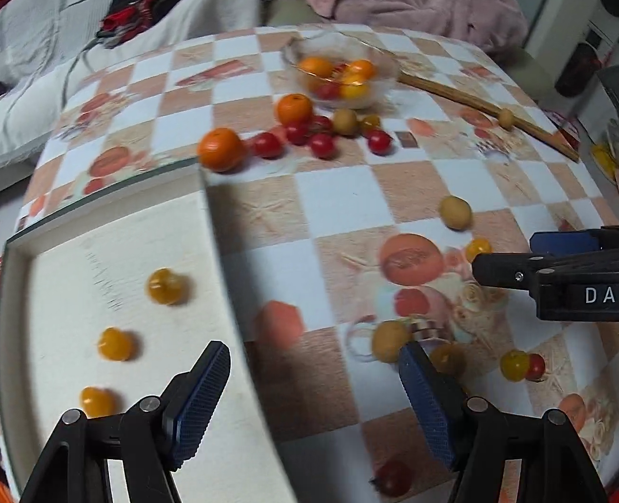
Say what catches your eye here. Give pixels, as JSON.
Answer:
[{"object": "shallow white tray", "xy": [210, 249]}]

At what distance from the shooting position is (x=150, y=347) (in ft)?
0.530

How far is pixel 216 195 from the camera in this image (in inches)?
8.82

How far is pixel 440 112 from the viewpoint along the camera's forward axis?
0.300 metres

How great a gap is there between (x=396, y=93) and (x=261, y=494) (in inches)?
15.94

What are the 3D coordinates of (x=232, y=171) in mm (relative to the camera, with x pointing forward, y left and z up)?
(236, 65, 68)

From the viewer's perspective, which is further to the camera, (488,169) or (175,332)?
(488,169)

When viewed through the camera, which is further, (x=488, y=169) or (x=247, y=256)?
(x=488, y=169)

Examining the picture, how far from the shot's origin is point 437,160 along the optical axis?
0.257m

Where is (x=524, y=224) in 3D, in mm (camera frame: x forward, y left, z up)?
(229, -209, 30)

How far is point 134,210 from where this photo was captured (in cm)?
21.0

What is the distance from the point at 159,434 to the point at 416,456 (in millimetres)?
154

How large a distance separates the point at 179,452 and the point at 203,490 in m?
0.109

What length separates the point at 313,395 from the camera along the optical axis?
0.159 m

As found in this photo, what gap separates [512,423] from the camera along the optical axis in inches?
2.35

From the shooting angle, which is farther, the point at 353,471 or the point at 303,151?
the point at 303,151

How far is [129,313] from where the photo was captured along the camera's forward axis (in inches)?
6.72

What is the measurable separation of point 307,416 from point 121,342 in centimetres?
12.3
